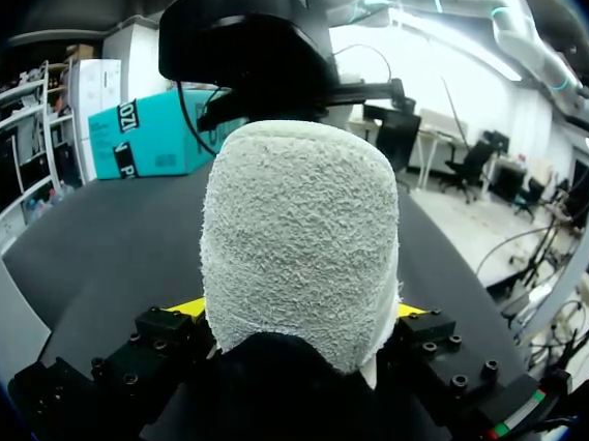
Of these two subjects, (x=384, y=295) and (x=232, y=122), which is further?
(x=232, y=122)

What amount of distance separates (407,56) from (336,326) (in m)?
3.710

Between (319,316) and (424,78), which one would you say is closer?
(319,316)

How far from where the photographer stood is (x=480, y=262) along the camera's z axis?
128.4cm

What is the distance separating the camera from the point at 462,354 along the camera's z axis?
4.8cm

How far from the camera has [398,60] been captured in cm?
231.3

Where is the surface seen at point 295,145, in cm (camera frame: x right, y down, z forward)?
(0.0, -2.1, 6.0)

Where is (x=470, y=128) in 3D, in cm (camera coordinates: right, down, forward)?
(303.1, -157.9, 261.1)

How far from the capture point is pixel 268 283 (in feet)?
0.207

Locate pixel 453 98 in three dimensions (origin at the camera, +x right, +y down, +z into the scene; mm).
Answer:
(2601, -1991, 2449)

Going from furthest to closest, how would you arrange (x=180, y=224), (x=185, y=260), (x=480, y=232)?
(x=480, y=232) > (x=180, y=224) > (x=185, y=260)

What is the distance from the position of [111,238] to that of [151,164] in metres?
0.214

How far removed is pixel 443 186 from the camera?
8.698 ft

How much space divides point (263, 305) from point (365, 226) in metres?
0.040

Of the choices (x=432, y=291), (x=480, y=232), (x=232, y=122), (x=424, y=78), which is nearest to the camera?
(x=432, y=291)

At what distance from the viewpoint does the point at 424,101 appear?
2.578m

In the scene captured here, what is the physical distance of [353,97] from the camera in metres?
0.108

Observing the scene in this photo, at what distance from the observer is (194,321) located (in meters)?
0.080

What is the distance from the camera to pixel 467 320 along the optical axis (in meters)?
0.117

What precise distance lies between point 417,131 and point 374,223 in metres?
2.415

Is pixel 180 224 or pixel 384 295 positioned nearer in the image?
pixel 384 295

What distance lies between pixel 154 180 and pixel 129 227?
0.552 feet

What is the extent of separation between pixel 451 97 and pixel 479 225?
7.207ft
